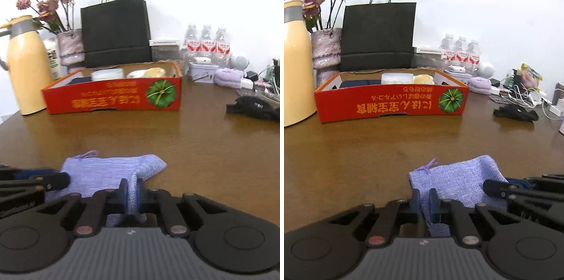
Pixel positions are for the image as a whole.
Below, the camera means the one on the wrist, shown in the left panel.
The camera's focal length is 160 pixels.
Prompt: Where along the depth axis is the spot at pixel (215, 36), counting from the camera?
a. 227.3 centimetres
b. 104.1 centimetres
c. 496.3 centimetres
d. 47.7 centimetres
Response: d.

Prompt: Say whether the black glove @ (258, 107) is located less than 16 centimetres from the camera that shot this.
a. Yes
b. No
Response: b.

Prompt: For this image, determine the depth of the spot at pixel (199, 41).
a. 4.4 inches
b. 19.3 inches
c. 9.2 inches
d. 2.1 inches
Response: b.

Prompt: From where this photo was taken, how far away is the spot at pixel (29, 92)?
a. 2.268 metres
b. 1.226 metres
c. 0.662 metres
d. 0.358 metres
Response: d.

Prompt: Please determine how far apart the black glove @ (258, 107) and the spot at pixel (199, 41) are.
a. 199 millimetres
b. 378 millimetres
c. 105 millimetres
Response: b.

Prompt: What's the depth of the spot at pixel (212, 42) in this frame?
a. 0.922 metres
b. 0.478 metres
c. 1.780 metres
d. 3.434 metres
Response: b.

